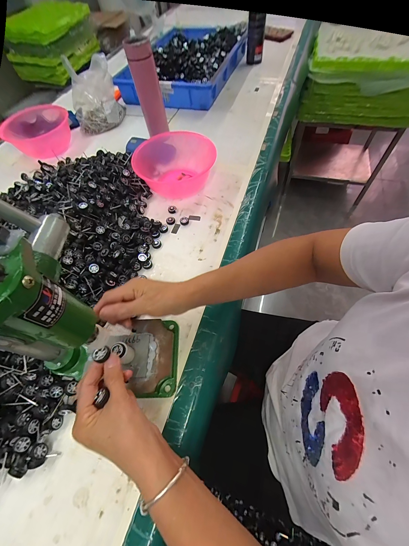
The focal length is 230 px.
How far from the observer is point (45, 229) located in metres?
0.213

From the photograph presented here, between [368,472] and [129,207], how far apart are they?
0.567 m

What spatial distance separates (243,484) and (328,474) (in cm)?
69.0

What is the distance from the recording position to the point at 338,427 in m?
0.231

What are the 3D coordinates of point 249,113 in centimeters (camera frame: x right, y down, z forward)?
(16.2, -57.9, 82.7)

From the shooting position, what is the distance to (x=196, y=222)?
1.720 ft

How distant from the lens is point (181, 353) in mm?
378

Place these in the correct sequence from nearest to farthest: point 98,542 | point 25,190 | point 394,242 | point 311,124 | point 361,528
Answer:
1. point 361,528
2. point 394,242
3. point 98,542
4. point 25,190
5. point 311,124

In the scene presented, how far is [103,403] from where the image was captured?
256 mm

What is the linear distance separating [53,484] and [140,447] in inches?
7.28

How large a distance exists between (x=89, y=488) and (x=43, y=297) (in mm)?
304

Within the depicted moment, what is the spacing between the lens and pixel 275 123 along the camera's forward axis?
0.721 meters

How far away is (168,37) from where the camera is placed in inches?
43.90

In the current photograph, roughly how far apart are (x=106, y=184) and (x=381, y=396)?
598 millimetres

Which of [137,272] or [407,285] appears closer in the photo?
[407,285]

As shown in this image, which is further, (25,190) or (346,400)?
(25,190)

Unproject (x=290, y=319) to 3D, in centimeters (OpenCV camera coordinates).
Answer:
(22.3, 12.1, 59.5)

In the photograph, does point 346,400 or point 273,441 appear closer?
point 346,400

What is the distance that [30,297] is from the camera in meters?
0.150

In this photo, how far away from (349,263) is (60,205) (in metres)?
0.536

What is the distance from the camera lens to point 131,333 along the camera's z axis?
37.3cm

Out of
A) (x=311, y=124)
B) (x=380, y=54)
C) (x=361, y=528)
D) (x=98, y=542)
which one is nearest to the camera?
(x=361, y=528)

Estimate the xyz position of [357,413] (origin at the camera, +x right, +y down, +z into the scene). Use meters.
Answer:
(0.146, 0.134, 0.218)
